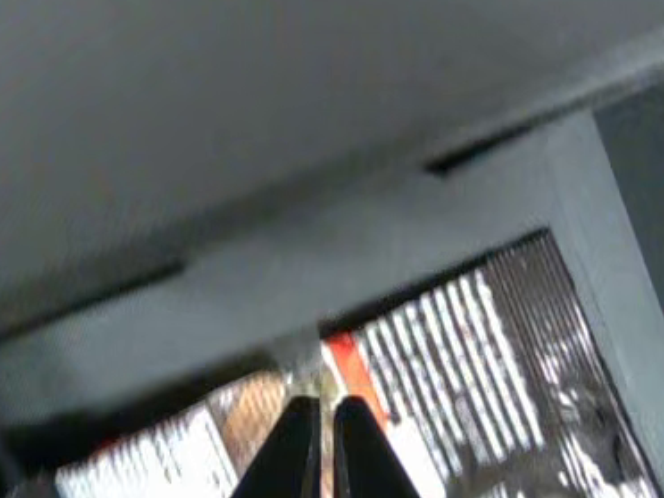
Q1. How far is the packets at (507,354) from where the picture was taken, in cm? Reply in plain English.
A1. The camera sees the packets at (507,354) at a depth of 16.7 cm.

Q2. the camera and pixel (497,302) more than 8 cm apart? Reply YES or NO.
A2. YES

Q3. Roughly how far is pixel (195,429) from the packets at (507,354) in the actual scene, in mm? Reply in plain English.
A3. Between pixel (195,429) and the packets at (507,354), the distance is 88 mm.

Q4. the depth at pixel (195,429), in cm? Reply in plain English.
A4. Pixel (195,429) has a depth from the camera of 14.8 cm.

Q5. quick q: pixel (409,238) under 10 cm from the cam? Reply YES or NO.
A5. NO

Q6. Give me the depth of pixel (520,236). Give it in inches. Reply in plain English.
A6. From the lens, pixel (520,236) is about 6.7 in away.

